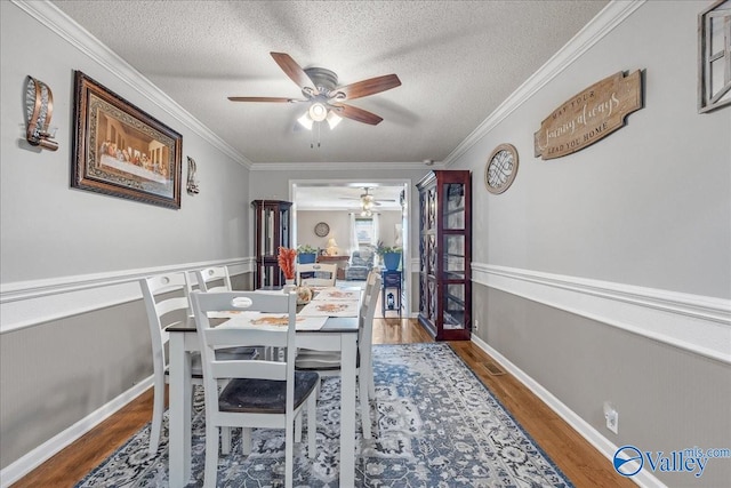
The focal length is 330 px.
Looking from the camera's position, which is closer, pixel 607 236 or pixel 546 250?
pixel 607 236

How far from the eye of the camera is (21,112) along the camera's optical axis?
1641mm

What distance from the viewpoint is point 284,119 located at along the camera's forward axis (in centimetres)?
329

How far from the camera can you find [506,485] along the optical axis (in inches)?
62.3

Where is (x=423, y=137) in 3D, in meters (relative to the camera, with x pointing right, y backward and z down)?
(0.69, -3.90, -1.27)

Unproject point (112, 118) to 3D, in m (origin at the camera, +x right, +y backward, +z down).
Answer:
(-1.74, -2.24, -0.86)

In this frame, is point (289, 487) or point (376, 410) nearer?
point (289, 487)

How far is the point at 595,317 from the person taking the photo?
186 cm

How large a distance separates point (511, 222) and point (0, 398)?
3.48 metres

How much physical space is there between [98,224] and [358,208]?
30.8 ft

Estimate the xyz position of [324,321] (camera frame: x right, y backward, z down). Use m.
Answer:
(-0.21, -1.69, 0.40)

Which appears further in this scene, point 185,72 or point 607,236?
point 185,72

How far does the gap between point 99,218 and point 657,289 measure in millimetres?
3190

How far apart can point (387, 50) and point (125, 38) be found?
1.64m

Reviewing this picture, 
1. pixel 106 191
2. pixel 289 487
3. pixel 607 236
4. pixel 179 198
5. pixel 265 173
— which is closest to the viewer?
pixel 289 487

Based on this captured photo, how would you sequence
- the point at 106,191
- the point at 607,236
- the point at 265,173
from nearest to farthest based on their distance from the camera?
1. the point at 607,236
2. the point at 106,191
3. the point at 265,173

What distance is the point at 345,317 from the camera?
178cm

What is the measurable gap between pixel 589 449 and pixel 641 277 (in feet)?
3.38

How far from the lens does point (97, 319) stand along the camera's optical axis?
214 centimetres

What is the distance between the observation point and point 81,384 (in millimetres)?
2010

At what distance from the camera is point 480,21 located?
6.10 feet

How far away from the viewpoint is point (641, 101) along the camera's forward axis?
156 centimetres

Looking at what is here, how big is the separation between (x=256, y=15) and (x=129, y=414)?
269cm
